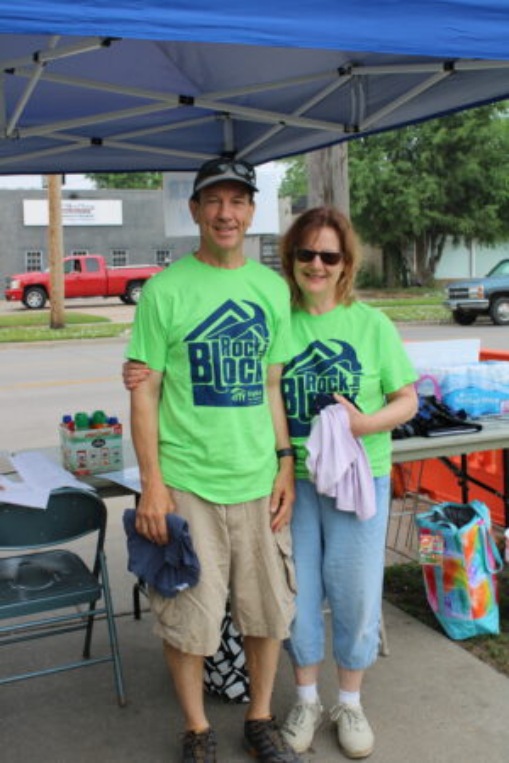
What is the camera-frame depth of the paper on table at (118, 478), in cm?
338.5
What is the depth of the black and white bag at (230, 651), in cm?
333.4
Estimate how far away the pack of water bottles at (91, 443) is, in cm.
353.5
